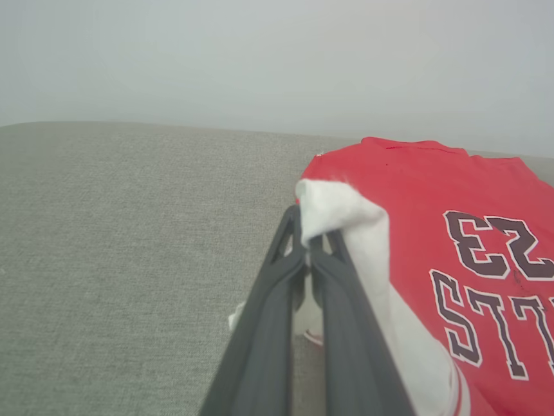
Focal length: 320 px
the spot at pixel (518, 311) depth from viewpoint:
0.219 metres
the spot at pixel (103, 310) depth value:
0.225 metres
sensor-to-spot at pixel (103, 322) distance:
0.218 metres
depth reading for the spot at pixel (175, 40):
0.538 metres
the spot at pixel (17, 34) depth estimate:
0.544 metres
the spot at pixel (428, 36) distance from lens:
0.505 metres
